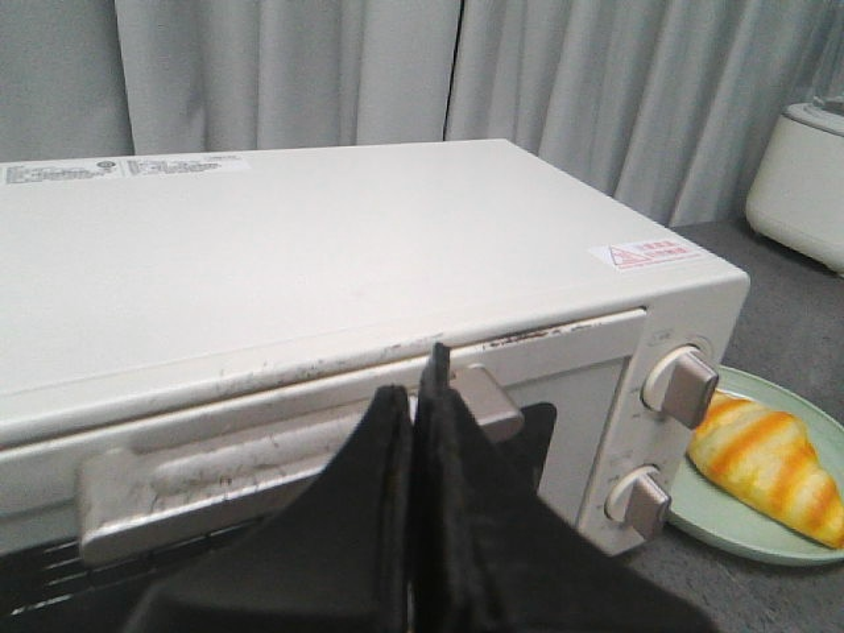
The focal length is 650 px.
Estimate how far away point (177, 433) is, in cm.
18.7
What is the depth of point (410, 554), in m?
0.10
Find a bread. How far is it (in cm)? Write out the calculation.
Pixel: (752, 449)
Endpoints: (758, 509), (804, 424)
Apparent size = √((804 - 758)² + (509 - 424)²) = 97 px
True size ≈ 6.8 cm
Depth = focal length × true size / apparent size = 650 × 6.8 / 97 = 45.6 cm
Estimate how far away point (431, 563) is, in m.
0.09
